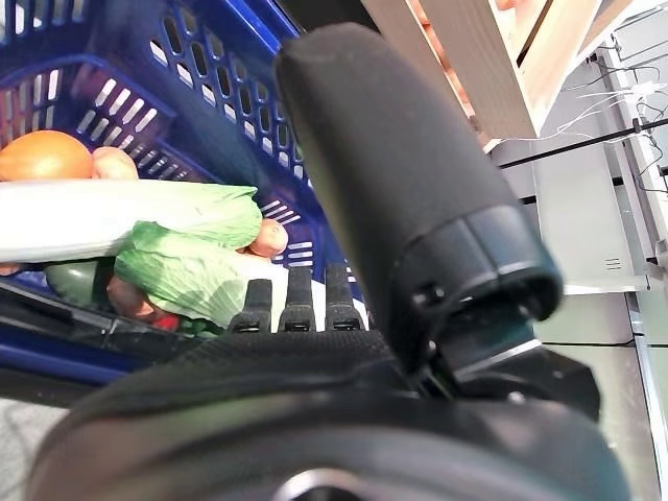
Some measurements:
Prompt: Along the viewing direction, how far away is the cabbage leaves at (176, 267)?
Response: I'd estimate 11.2 in.

Prompt: i need the depth for point (523, 58)
Response: It's roughly 16.7 in from the lens.

Prompt: I'd like the distance from the camera to the basket wall at (188, 72).
Response: Roughly 12.1 in.

Prompt: Check whether the distance from the camera to point (484, 384) exceeds 6 in. (yes/no)
Response: no

Prompt: What is the distance between the camera and point (520, 37)?
Response: 17.0 in, roughly.

Prompt: Give the depth of point (305, 190) relative to the camera.
Response: About 17.7 in from the camera.

